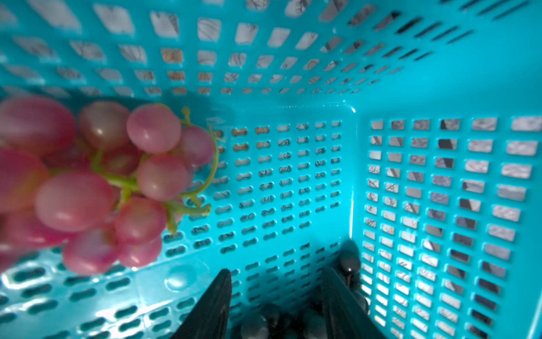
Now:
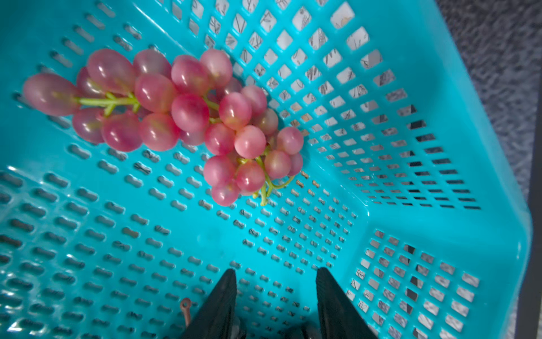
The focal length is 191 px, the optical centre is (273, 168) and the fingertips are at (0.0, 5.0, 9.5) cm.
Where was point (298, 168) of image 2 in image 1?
[214, 137]
